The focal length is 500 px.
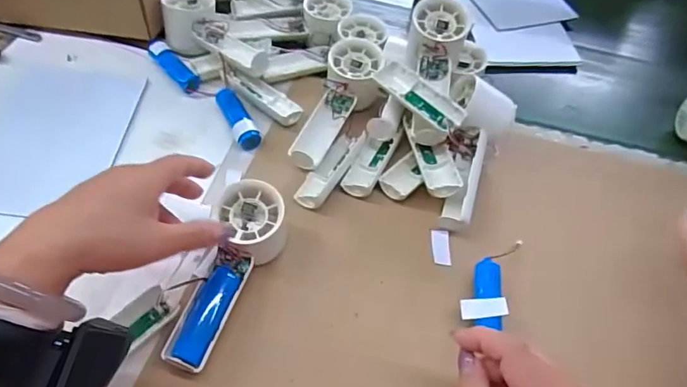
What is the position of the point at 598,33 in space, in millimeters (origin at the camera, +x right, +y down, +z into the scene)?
(511, -319, 1015)

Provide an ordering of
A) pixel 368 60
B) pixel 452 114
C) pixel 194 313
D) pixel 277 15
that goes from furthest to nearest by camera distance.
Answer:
pixel 277 15 → pixel 368 60 → pixel 452 114 → pixel 194 313

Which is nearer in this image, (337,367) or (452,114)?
(337,367)

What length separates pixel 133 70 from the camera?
54.5 centimetres

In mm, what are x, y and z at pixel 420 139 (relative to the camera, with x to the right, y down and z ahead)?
(73, -51, 471)

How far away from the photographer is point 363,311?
1.325 feet

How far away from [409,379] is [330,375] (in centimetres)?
6.0

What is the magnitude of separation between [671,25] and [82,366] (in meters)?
1.067

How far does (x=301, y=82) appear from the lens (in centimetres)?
55.7

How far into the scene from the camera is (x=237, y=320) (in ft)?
1.274

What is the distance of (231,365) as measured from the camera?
37.3cm

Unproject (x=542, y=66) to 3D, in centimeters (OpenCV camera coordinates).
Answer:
(25.6, -16.3, 64.9)

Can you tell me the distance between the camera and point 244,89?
1.718ft

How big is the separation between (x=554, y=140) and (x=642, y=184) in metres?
0.095

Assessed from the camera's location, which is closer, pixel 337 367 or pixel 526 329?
pixel 337 367

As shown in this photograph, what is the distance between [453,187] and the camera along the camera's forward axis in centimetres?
44.4

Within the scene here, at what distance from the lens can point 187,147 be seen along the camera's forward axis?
50.0 centimetres

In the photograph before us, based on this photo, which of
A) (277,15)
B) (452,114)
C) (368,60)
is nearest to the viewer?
(452,114)

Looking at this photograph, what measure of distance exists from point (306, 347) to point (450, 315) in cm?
11.9

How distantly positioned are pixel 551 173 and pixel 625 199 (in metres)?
0.075

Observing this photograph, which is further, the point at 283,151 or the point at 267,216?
the point at 283,151

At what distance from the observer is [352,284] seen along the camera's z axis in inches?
16.51

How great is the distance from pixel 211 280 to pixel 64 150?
0.217 metres
